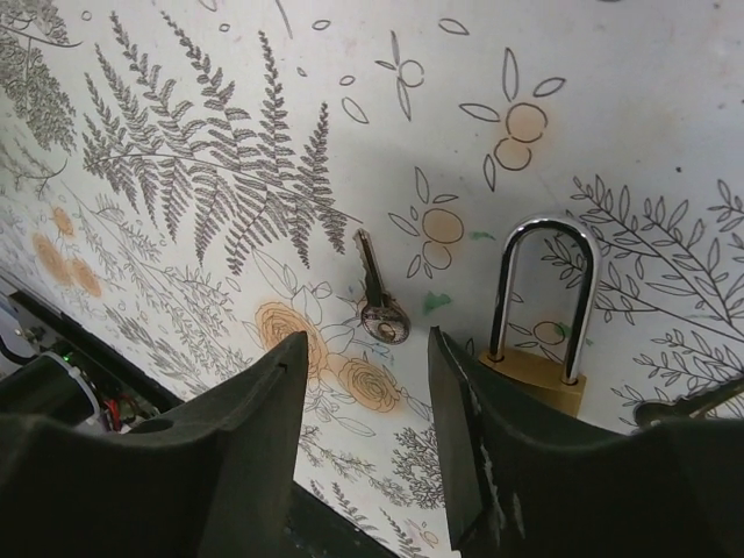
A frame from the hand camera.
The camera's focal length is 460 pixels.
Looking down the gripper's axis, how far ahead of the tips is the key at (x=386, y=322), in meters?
0.013 m.
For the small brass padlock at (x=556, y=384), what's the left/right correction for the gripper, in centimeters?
5.3 cm right.
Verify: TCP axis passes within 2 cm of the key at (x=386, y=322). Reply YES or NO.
YES.
